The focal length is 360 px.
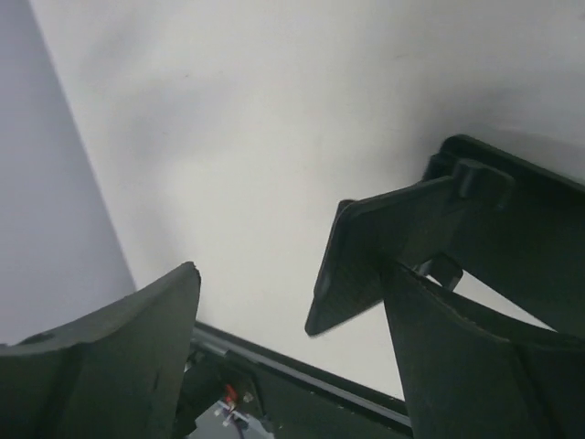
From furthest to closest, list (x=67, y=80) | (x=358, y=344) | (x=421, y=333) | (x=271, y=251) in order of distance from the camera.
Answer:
(x=67, y=80), (x=271, y=251), (x=358, y=344), (x=421, y=333)

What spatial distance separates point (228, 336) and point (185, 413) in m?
0.12

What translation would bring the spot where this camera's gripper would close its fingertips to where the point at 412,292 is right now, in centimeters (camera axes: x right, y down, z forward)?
(3.8, 0.3, -4.1)

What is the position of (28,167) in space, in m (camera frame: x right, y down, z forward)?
(-0.466, -0.099, 0.621)

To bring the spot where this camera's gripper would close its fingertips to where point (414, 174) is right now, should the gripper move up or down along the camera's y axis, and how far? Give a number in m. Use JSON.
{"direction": "up", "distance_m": 0.050}

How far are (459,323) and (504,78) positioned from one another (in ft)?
0.51

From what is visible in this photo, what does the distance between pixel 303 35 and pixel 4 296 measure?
2.174 feet

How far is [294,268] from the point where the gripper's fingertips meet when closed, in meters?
0.19

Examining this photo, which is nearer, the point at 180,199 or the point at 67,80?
the point at 180,199

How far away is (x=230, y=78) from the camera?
31.0 cm

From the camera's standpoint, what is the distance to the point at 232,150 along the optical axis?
1.124 ft

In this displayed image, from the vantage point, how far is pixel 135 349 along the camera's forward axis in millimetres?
87

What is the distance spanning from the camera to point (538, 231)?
0.18 m

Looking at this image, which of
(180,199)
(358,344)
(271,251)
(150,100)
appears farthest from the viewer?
(180,199)

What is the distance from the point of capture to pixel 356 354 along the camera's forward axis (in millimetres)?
325

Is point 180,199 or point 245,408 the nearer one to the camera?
point 180,199

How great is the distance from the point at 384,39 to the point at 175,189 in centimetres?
31.4

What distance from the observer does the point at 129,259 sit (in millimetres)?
657

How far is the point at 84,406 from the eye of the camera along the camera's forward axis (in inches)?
2.63

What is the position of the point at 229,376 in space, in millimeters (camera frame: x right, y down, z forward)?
(-91, 217, 508)

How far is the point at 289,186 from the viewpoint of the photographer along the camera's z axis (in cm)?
30.8

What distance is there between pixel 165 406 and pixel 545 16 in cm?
22.0

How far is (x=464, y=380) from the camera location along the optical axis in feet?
0.25

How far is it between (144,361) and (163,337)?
0.043ft

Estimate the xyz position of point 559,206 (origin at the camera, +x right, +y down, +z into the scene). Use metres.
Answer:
(0.128, -0.009, 0.169)

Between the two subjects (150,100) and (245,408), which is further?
(245,408)

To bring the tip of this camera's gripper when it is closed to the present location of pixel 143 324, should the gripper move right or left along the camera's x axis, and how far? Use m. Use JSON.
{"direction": "left", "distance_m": 0.037}
